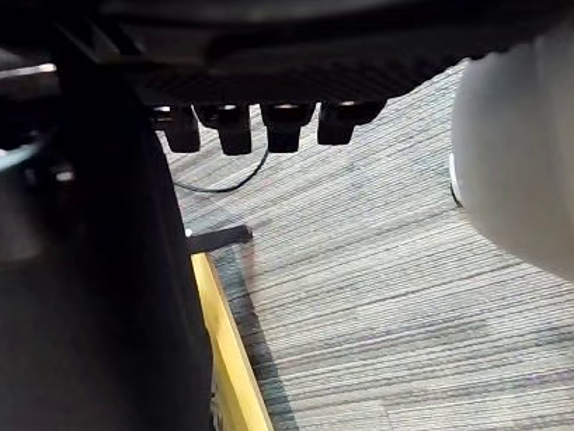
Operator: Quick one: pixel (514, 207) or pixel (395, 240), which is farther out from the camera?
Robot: pixel (395, 240)
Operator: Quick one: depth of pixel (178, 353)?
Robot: about 6 centimeters
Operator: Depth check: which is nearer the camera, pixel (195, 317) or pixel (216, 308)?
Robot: pixel (195, 317)
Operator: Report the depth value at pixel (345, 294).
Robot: about 59 centimeters
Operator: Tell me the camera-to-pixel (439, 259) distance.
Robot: about 54 centimeters
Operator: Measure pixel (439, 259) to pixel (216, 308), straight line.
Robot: about 29 centimeters
